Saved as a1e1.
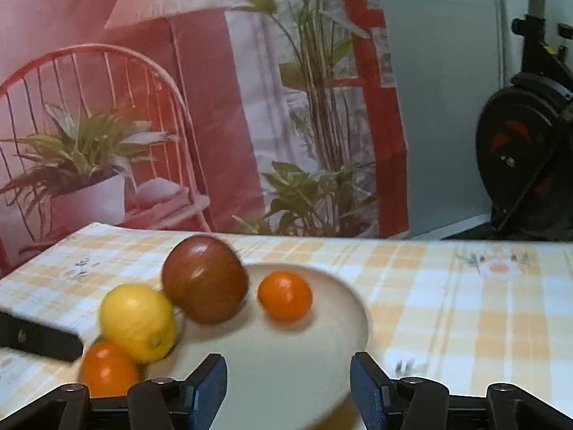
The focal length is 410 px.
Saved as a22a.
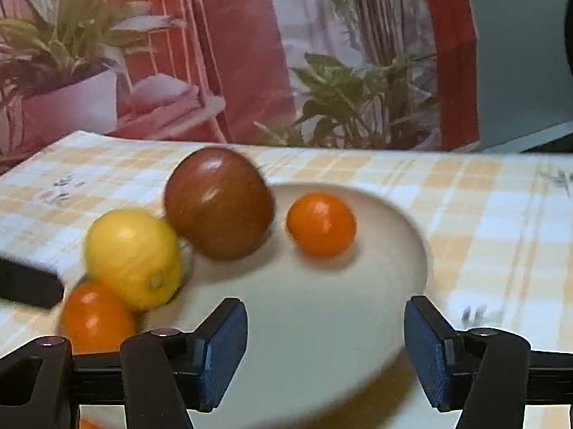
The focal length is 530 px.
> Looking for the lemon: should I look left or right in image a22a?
left
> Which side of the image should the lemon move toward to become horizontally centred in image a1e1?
right
